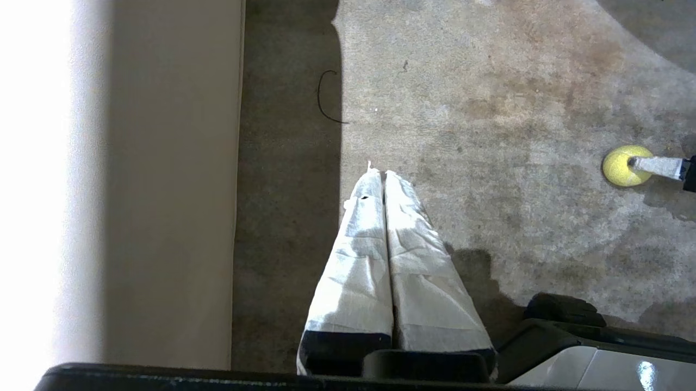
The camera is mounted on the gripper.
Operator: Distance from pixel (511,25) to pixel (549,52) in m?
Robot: 0.079 metres
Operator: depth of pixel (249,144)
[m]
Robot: 0.600 metres
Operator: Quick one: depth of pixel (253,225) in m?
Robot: 0.601 metres
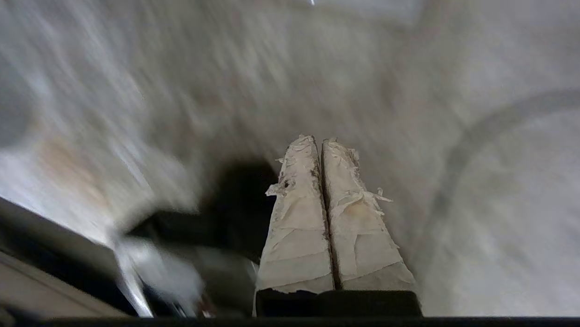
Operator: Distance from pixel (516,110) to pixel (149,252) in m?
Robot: 0.507 metres
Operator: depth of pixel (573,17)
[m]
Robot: 0.312 metres
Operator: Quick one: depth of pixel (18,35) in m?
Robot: 0.667 metres
